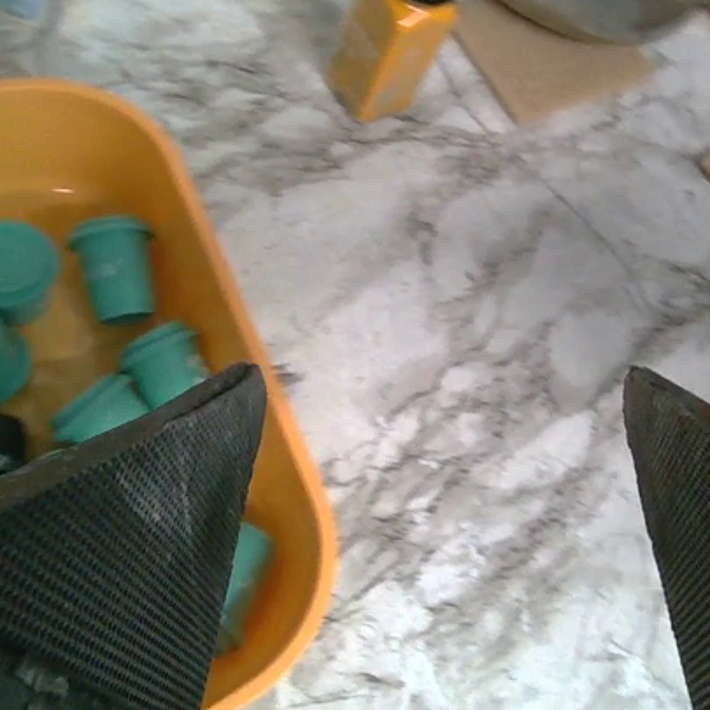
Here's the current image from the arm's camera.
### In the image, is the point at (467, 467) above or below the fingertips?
Below

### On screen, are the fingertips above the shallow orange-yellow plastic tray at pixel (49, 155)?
No

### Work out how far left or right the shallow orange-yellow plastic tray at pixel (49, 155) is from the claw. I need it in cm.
Left 16.7 cm

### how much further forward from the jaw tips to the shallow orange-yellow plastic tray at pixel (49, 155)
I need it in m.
0.154 m

